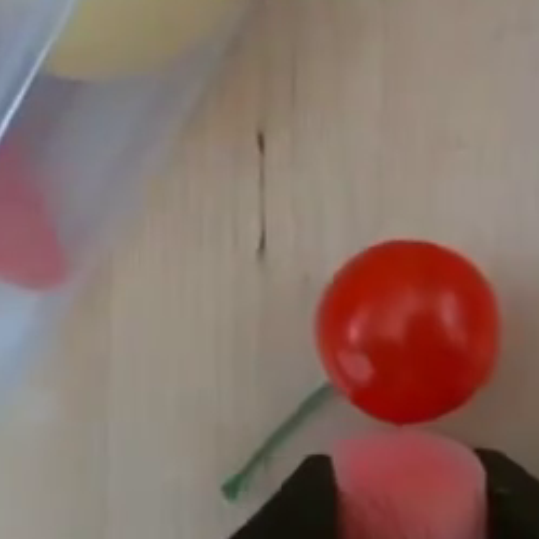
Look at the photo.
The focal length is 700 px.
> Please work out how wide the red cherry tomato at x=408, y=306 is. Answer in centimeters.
My estimate is 2.3 cm.
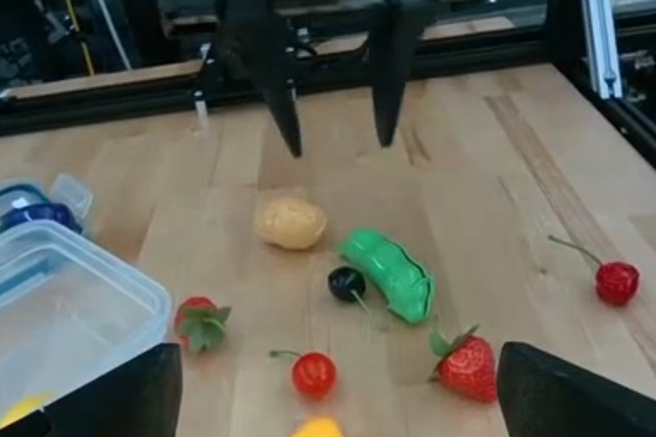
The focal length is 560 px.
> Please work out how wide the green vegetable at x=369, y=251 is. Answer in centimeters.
My estimate is 3.0 cm.
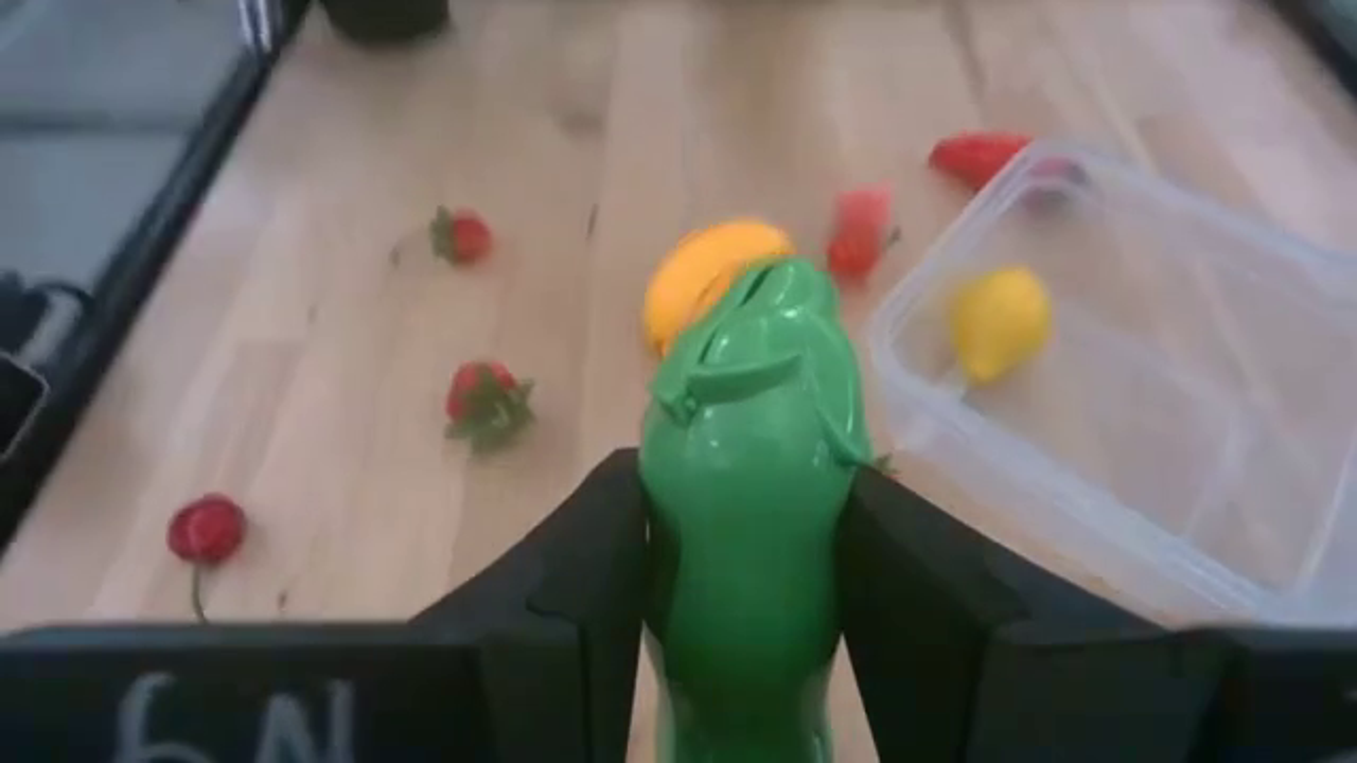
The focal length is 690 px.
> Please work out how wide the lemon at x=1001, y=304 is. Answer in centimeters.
My estimate is 4.6 cm.
